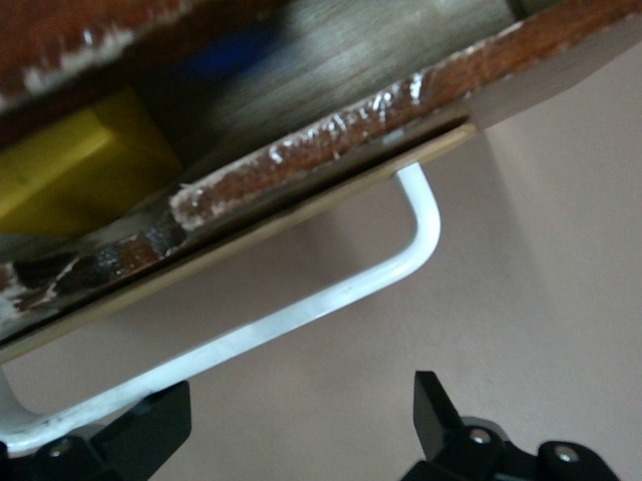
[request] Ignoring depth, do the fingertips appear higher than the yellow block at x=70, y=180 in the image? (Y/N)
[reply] N
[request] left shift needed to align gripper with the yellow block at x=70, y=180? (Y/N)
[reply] Y
